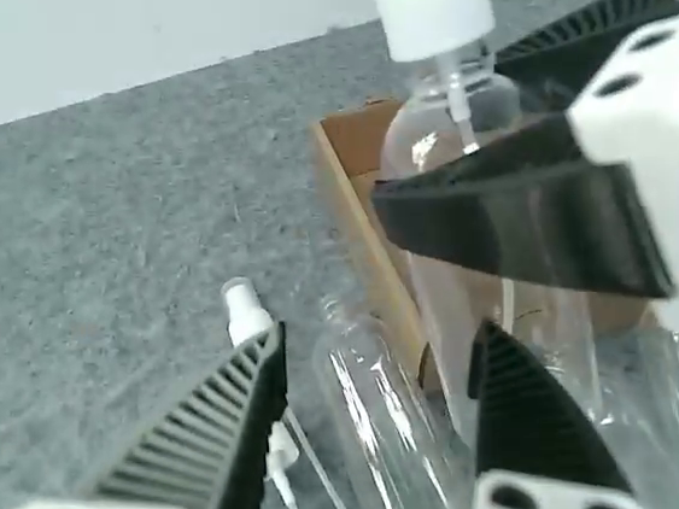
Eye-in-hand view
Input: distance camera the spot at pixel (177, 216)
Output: 15.8 inches
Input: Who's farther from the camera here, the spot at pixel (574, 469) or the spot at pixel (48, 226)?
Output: the spot at pixel (48, 226)
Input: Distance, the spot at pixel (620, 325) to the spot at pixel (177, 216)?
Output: 11.7 inches
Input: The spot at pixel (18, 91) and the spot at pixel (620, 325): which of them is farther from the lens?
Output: the spot at pixel (18, 91)
